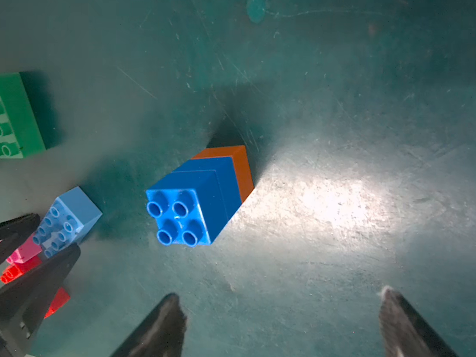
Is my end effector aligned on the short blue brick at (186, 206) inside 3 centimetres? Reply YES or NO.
NO.
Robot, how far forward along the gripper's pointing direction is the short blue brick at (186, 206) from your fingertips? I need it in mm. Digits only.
54
